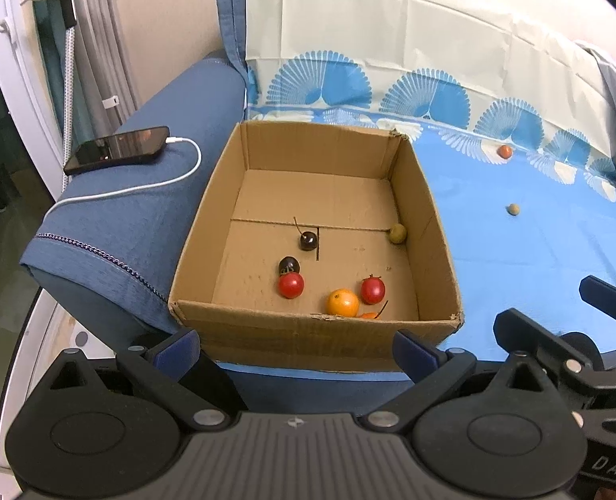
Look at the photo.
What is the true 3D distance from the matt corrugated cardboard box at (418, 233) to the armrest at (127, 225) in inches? 14.4 inches
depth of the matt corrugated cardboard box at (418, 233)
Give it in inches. 15.2 inches
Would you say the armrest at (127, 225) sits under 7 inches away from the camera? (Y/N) N
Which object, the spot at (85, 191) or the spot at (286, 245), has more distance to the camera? the spot at (286, 245)
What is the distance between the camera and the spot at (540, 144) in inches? 27.5 inches
